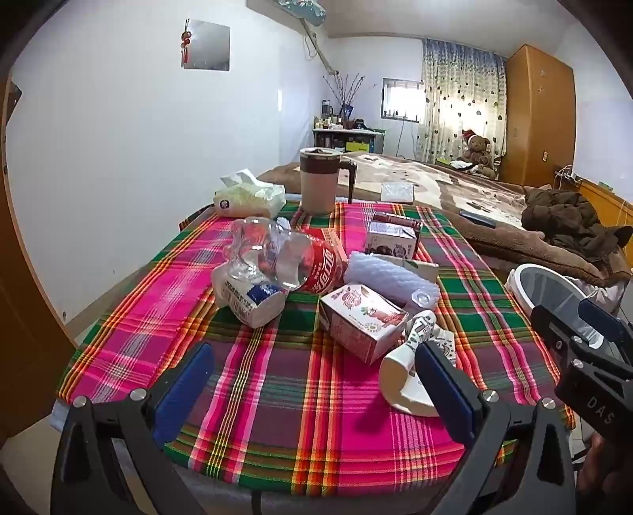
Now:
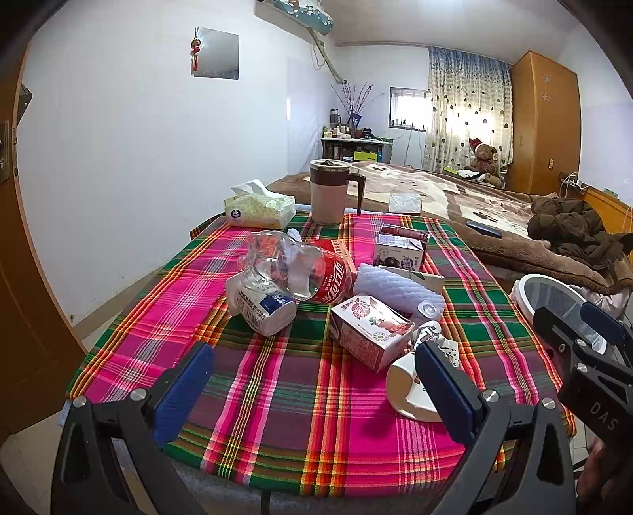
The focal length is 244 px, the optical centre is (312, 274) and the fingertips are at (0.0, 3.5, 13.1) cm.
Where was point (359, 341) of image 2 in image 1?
[351, 332]
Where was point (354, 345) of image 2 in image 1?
[345, 336]
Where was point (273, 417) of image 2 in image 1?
[261, 413]
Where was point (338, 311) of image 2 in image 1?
[328, 301]
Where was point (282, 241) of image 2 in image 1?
[269, 228]
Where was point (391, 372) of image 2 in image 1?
[385, 364]
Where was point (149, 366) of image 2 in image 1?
[136, 362]
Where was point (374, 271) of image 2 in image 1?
[366, 259]
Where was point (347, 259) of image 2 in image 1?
[338, 247]
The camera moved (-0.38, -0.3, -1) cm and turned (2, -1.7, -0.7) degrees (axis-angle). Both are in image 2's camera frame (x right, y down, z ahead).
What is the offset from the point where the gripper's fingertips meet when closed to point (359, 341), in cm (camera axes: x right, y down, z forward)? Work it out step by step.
Same point in image 1: (351, 332)
Lens distortion: small
Without the rotation = (351, 332) rotated by (-2, 1.7, 0.7) degrees = (358, 342)
Disparity in x = 358 − 359 = -1 px, too small to triangulate
Depth ≈ 21.2 cm
Right of the camera ≈ 4.2 cm
Down from the camera ≈ 6.1 cm
From the fingertips = (right, down, depth) − fingertips = (4.2, 6.1, 21.2) − (0.0, 3.5, 13.1) = (4.2, 2.6, 8.1) cm
Between the fingers? no
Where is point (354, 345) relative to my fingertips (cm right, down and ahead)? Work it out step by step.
Same point in image 1: (345, 336)
Lens distortion: small
Without the rotation = (345, 336) rotated by (-2, 1.7, 0.7) degrees = (352, 346)
Disparity in x = 352 − 354 = -2 px, too small to triangulate
Depth ≈ 22.0 cm
Right of the camera ≈ 3.9 cm
Down from the camera ≈ 6.7 cm
From the fingertips = (right, down, depth) − fingertips = (3.9, 6.7, 22.0) − (0.0, 3.5, 13.1) = (3.9, 3.2, 8.9) cm
Between the fingers? no
